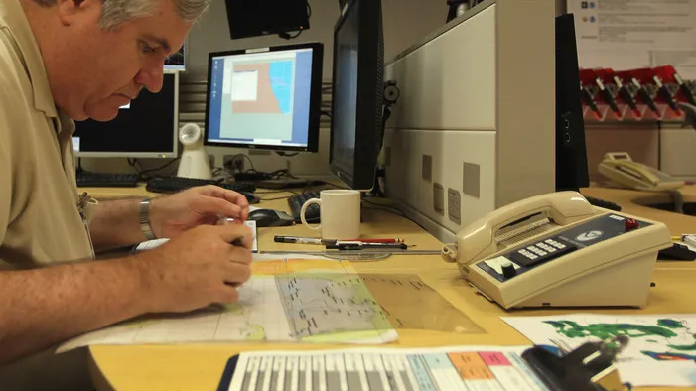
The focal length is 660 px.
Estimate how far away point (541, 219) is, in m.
0.829
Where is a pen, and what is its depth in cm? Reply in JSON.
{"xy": [363, 246], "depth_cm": 101.3}
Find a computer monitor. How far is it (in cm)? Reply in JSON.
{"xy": [357, 86], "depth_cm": 106.4}
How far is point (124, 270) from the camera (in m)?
0.702
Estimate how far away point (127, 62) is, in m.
0.835
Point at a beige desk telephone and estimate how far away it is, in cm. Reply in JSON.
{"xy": [560, 254], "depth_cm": 73.9}
